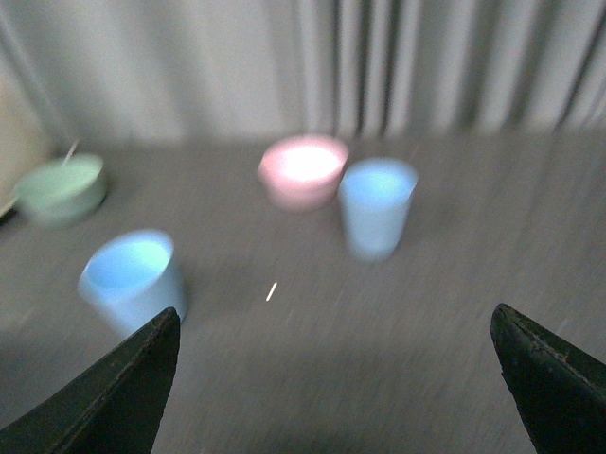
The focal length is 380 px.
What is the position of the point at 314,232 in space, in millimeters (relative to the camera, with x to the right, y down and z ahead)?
(15, 1, 484)

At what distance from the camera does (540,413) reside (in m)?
0.083

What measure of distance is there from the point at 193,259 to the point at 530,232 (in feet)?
1.363

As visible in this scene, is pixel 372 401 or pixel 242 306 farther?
pixel 242 306

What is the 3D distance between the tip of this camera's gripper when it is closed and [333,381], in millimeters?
244

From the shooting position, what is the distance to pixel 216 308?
39.1 cm

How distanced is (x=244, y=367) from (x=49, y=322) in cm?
21.9

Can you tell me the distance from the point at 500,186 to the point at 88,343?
560mm

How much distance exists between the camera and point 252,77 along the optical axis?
63.6cm

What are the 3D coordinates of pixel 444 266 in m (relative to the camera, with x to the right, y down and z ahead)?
(0.159, 0.039, 0.424)

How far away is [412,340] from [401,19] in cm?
48.3

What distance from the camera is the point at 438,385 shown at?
0.312 metres

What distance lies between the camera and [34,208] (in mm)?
505

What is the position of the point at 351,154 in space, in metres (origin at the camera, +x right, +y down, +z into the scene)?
(0.084, -0.134, 0.656)

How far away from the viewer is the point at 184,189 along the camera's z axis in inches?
23.11

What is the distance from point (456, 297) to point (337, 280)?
4.90 inches

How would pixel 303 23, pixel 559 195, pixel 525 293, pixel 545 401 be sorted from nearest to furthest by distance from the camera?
pixel 545 401 → pixel 525 293 → pixel 559 195 → pixel 303 23

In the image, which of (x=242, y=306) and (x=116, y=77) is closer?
(x=242, y=306)

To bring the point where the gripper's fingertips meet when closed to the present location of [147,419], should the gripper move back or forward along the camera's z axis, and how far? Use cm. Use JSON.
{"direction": "back", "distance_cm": 1.8}

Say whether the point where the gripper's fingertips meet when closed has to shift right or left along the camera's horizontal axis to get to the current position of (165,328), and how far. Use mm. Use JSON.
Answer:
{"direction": "left", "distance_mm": 41}

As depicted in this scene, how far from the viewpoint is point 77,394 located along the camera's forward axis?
6.7 centimetres

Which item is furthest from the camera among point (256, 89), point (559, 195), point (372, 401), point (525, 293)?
point (256, 89)

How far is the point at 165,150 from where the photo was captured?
0.706 metres

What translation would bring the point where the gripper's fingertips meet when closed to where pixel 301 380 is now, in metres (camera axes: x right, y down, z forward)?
(-0.009, 0.105, 0.221)

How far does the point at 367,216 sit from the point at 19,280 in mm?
411

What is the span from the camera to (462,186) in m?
0.555
